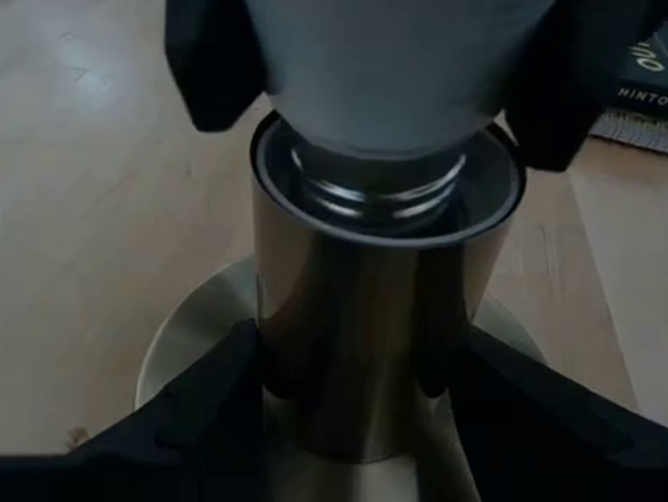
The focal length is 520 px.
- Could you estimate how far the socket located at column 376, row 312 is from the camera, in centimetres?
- Around 7.5 cm.
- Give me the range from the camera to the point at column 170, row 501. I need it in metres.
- Around 0.049 m.
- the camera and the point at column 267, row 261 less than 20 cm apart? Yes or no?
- Yes.
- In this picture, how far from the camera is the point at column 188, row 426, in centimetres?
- Around 6.2 cm.
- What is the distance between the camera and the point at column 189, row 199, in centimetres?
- Around 19.0 cm.
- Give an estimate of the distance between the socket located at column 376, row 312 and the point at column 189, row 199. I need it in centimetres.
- Around 13.4 cm.
